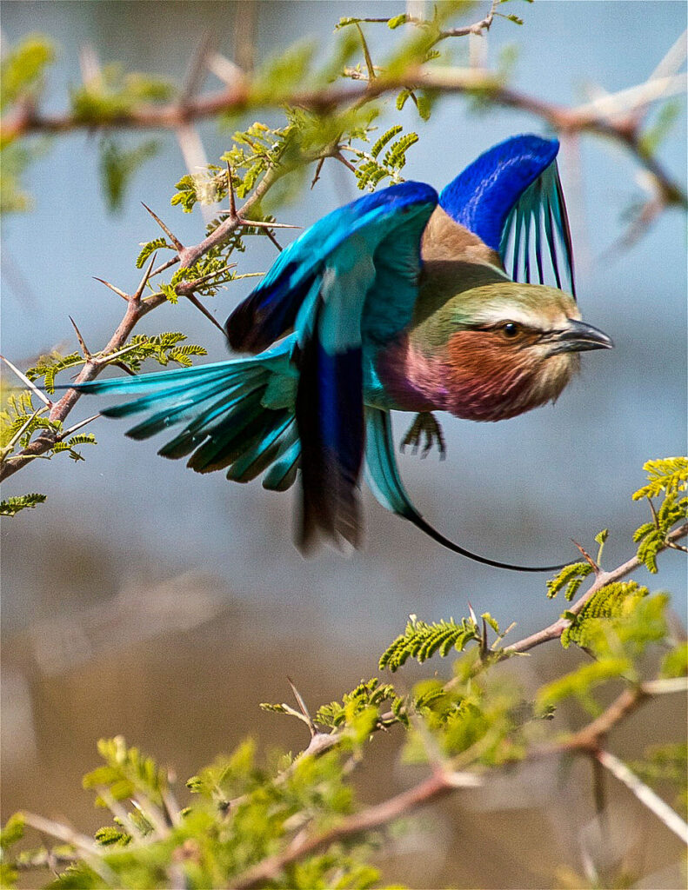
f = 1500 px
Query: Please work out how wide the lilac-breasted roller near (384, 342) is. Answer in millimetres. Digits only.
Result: 250
